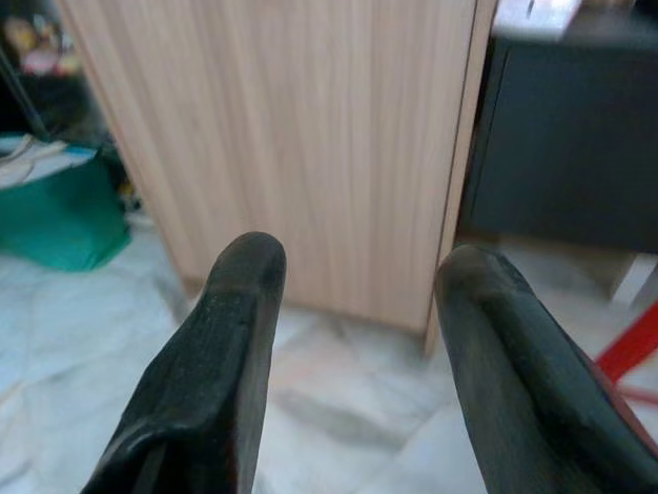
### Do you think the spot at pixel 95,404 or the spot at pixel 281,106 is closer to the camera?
The spot at pixel 281,106.

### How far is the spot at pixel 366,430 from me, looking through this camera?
0.791 m.

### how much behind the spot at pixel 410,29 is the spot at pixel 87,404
0.383 m.

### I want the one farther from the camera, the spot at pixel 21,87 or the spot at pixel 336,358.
The spot at pixel 21,87.

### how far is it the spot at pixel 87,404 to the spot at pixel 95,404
0.015 m.

